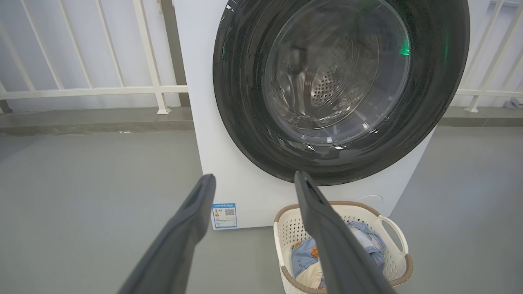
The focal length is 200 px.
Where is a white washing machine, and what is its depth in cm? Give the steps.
Location: (324, 76)
Opposite edges: (193, 114), (442, 114)
Size in the image = 442 - 193 = 249 px
Physical size ≈ 50.3 cm
Distance = focal length × physical size / size in the image = 200 × 50.3 / 249 = 40.4 cm
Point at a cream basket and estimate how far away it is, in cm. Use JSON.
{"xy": [354, 211], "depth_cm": 54.2}
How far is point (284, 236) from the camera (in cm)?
54.6
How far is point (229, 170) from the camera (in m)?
0.47
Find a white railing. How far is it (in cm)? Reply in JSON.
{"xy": [157, 89], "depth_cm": 112.2}
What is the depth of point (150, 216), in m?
0.65
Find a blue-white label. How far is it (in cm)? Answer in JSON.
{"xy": [224, 209], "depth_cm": 53.9}
